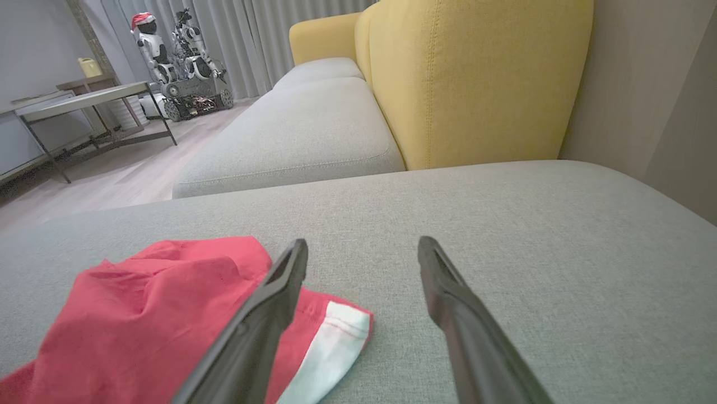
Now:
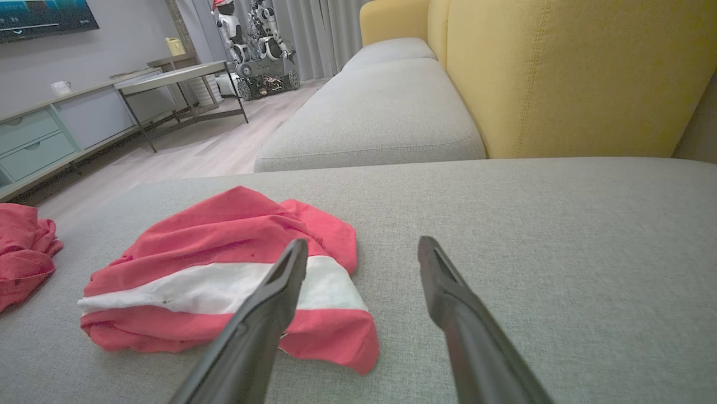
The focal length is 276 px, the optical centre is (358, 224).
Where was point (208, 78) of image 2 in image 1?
[130, 99]
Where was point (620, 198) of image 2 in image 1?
[501, 199]
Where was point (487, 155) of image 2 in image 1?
[405, 167]
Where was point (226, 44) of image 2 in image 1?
[149, 64]
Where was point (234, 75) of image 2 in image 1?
[159, 96]
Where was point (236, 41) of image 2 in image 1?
[160, 61]
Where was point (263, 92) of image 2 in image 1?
[193, 112]
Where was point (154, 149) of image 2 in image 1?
[68, 179]
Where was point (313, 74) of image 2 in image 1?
[248, 93]
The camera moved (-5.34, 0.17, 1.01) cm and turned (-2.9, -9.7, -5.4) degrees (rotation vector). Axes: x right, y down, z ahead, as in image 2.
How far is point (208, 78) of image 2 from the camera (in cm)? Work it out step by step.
Match in image 1: (130, 99)
Lens distortion: too large to triangulate
Depth by eye ≈ 298.6 cm
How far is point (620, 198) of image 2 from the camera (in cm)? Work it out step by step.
Match in image 1: (501, 199)
Lens distortion: too large to triangulate
Depth by eye ≈ 29.2 cm
